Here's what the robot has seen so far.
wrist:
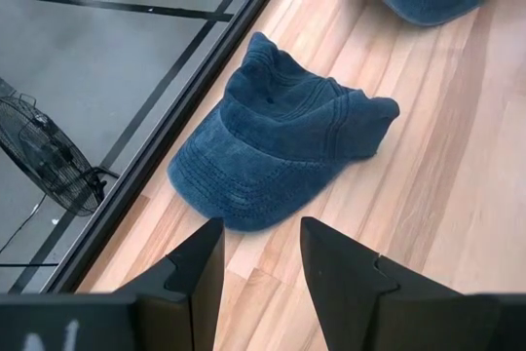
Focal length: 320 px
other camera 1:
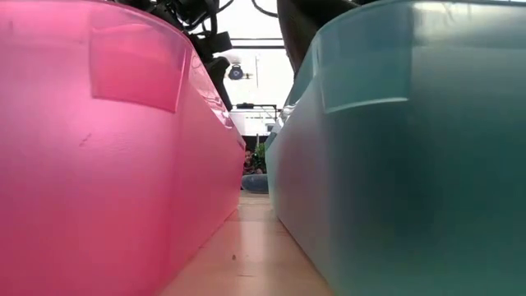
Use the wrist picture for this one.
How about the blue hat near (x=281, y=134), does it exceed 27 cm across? No.
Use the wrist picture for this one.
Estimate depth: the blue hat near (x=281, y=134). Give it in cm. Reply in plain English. I'd estimate 27.7 cm.
